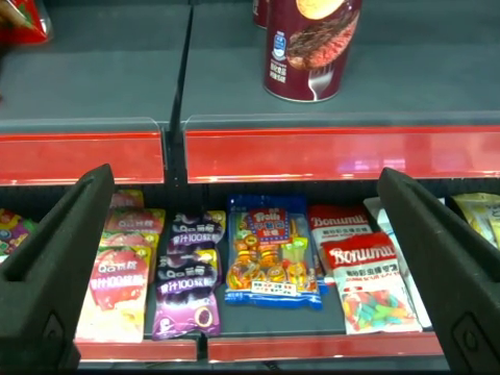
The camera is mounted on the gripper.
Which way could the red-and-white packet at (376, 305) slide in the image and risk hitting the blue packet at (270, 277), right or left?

left

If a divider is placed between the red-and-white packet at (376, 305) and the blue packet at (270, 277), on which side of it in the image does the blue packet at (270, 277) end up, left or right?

left

